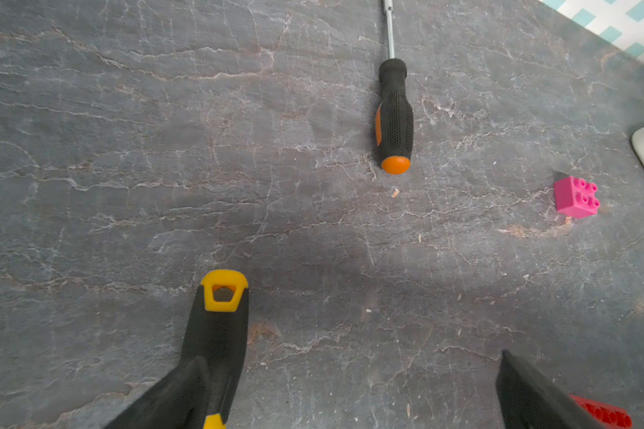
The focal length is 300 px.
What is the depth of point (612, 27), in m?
0.47
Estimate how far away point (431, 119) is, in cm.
28.4
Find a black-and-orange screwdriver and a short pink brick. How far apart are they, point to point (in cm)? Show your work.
Black-and-orange screwdriver: at (393, 121), depth ≈ 23.1 cm
Short pink brick: at (578, 203), depth ≈ 29.4 cm
Difference across the image ≈ 20.0 cm
Depth difference = 29.4 - 23.1 = 6.3 cm
Straight-line distance = √(difference across the image² + depth difference²) = √(20.0² + 6.3²) = 21.0 cm
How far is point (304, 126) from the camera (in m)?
0.24
